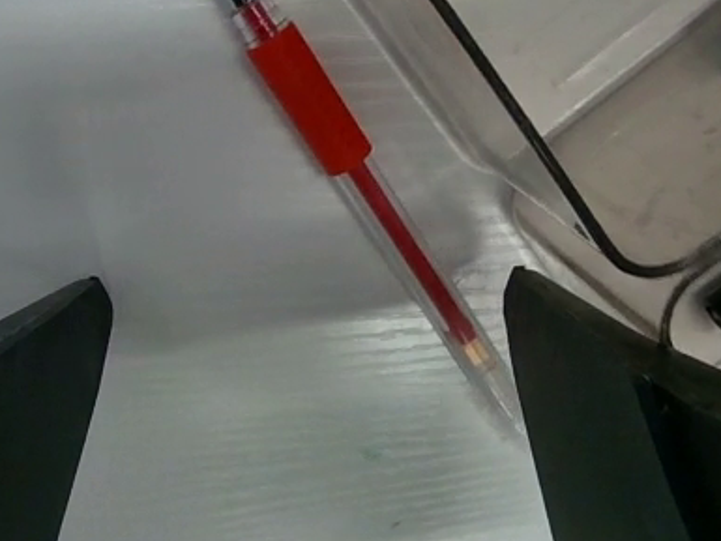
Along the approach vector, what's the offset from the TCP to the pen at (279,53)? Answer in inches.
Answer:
Around 1.1 inches to go.
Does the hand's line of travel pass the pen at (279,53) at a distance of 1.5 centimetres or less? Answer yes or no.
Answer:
no
